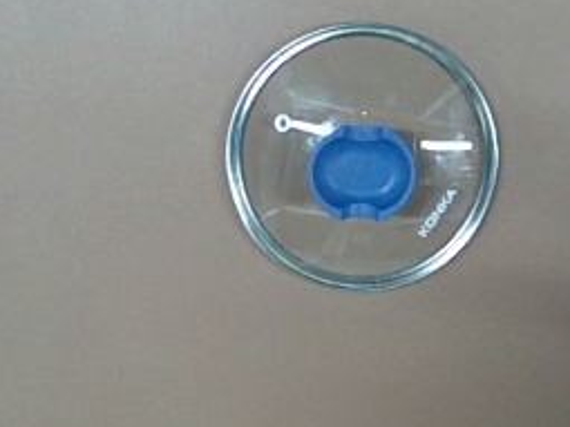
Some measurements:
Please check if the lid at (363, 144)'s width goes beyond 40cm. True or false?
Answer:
false
